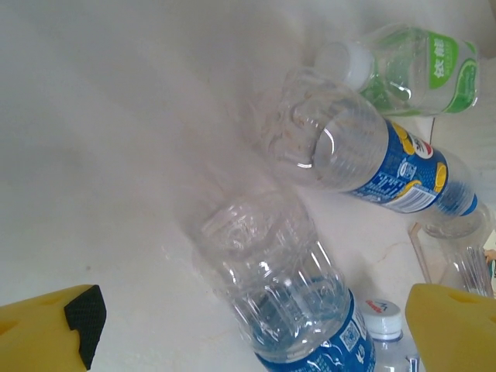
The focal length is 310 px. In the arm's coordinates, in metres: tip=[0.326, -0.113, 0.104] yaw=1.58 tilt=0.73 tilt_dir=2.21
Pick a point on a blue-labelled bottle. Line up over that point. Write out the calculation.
Blue-labelled bottle: at (279, 294)
Going straight down, the gripper lands at: (161, 246)
Gap right in the image ≈ 0.066 m
Gap up in the image ≈ -0.037 m
Image right, in the arm's axes = (cos(yaw), sin(yaw)) = (cos(1.58), sin(1.58)) = (-0.009, 1.000)
Image up, in the arm's axes = (-sin(yaw), cos(yaw)) = (-1.000, -0.009)
Move = gap right * image right + gap up * image up = 0.066 * (-0.009, 1.000) + (-0.037) * (-1.000, -0.009) = (0.036, 0.066) m
New position = tip + move = (0.326, -0.113) + (0.036, 0.066) = (0.362, -0.047) m
Distance to move = sqrt(0.036^2 + 0.066^2) = 0.075 m
Lined up before moving (within 0.02 m)? 0.075 >= 0.02, so no
